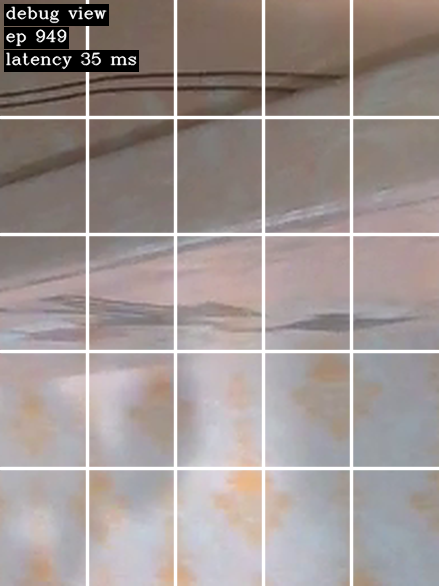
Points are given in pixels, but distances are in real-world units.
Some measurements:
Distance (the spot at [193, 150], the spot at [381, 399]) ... 44.4 cm
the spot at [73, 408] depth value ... 70.1 cm
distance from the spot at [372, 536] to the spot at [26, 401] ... 32.0 cm
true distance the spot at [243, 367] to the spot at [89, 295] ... 45.9 cm
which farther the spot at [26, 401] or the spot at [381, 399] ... the spot at [26, 401]
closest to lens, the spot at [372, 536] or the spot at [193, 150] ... the spot at [193, 150]
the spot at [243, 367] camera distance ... 59.7 cm
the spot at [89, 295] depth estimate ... 14.2 cm
